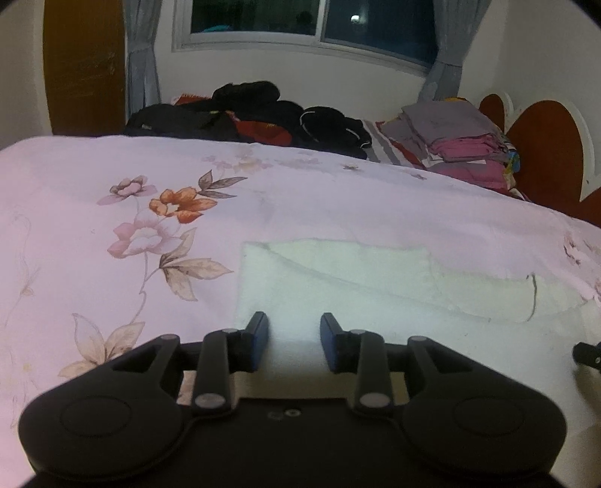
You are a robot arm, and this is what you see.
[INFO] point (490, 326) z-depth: 171 mm.
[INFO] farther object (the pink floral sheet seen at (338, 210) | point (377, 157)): Point (377, 157).
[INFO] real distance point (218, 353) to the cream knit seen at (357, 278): 126 mm.
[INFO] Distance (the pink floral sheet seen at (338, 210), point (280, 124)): 877 mm.
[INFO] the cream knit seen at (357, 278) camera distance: 191 mm.
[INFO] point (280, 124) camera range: 992 mm.
